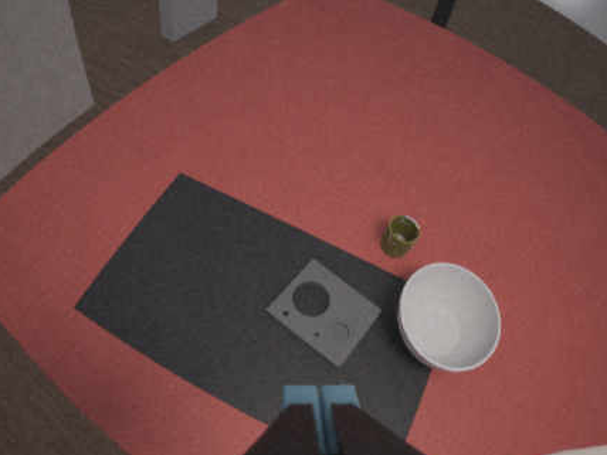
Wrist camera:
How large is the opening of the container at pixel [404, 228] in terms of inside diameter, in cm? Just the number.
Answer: 3
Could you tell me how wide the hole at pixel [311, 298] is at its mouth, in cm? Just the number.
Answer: 4
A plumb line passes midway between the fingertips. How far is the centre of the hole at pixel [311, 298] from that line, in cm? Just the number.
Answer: 14
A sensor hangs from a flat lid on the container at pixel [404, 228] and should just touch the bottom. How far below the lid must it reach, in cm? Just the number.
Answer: 3
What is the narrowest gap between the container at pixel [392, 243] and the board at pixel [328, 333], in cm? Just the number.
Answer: 6
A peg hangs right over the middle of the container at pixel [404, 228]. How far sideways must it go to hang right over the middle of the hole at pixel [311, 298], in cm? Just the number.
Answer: 12
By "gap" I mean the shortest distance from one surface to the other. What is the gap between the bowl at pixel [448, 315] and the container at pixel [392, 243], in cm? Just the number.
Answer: 3
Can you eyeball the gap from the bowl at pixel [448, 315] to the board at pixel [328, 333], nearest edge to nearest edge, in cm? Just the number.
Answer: 2
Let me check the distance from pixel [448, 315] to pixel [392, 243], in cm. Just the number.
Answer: 10
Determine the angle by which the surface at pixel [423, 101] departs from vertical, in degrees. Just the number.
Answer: 90
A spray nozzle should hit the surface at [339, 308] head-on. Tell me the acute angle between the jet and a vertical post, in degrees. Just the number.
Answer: 0
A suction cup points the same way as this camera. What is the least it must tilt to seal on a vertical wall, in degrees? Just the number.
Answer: 56
